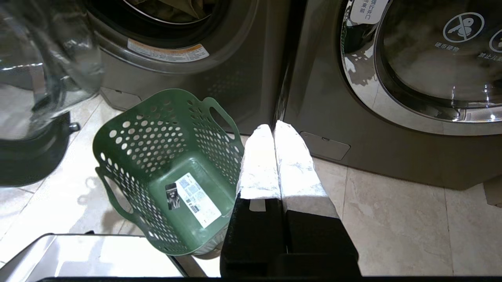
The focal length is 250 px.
**Question:** What is the length of the white sticker @ [201, 206] at its widest or tallest, whichever is longer? In inches, please.
**Answer:** 7.5 in

**Question:** What does the white sticker @ [201, 206] measure across? In inches, please.
**Answer:** 2.8 in

**Question:** Is the white sticker @ [201, 206] nearer the camera than the small white tag @ [366, 12], or is it the reverse?
**Answer:** The small white tag

**Question:** Using depth, how far is the laundry basket @ [168, 155] from the small white tag @ [366, 12]? In inches, please.
**Answer:** 27.7 in

